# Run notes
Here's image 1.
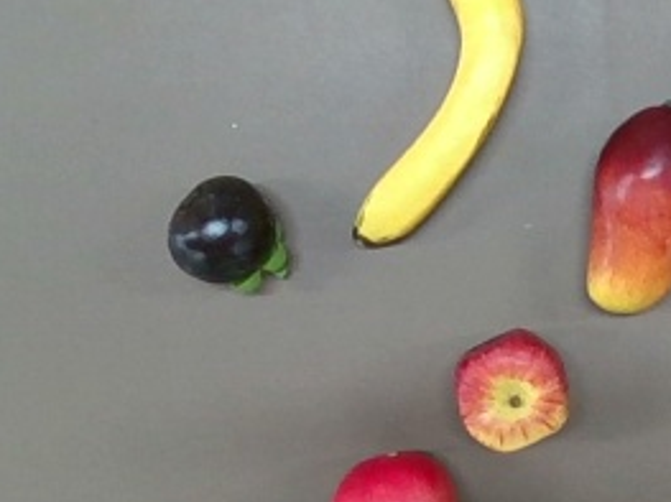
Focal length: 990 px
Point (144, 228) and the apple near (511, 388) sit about 24.8 cm from each other.
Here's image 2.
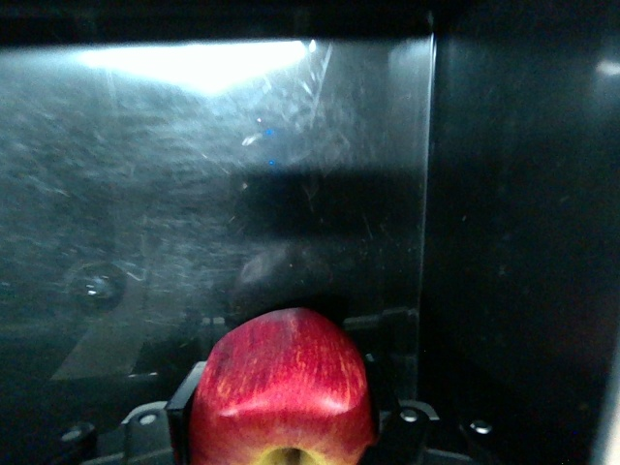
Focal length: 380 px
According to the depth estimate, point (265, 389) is 11.3 cm from the camera.
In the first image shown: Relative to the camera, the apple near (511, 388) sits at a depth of 54.5 cm.
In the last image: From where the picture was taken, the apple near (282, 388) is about 11.3 cm away.
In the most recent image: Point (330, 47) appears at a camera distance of 14.5 cm.
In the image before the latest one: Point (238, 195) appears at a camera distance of 57.6 cm.
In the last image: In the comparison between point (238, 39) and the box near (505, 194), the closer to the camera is the box near (505, 194).
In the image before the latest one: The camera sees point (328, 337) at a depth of 62.1 cm.
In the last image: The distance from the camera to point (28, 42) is 13.7 cm.
